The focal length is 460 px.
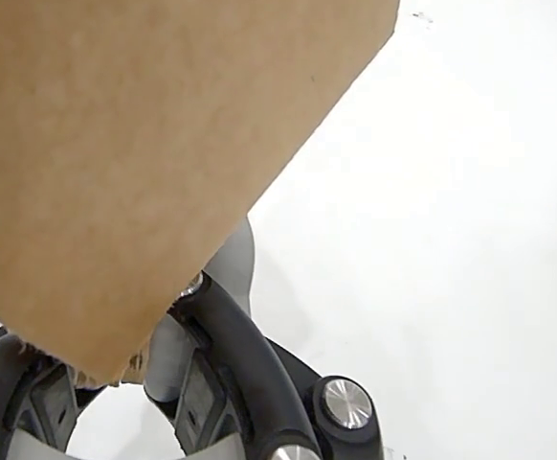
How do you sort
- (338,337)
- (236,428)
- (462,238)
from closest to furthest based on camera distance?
(236,428)
(338,337)
(462,238)

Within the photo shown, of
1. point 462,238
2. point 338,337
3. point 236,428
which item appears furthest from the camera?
point 462,238

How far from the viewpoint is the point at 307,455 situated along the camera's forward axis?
6.8 centimetres

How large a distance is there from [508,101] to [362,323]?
0.170 m

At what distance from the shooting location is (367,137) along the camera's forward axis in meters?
0.285

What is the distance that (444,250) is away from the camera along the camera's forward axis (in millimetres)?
268

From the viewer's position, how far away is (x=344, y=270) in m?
0.254

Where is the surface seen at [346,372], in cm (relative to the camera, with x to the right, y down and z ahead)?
(2.7, 6.6, 23.7)

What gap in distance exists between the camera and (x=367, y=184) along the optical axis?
0.274 metres

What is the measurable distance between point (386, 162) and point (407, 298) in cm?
7.5

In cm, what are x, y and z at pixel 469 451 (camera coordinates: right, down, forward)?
(7.8, 9.5, 23.4)

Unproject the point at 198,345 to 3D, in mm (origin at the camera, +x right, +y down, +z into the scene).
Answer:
(-14, 20, 81)

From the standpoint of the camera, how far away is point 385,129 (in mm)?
289

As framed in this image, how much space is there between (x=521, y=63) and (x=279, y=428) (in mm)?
323

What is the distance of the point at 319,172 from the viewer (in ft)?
0.893

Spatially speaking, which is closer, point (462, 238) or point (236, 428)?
point (236, 428)

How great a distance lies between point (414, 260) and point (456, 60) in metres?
0.141

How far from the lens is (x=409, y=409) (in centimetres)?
23.6

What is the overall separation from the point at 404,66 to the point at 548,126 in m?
0.088

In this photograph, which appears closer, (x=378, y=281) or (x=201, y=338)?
(x=201, y=338)

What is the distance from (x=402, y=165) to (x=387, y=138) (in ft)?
0.060

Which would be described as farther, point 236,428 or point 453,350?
point 453,350

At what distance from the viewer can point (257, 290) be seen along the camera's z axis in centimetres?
24.3
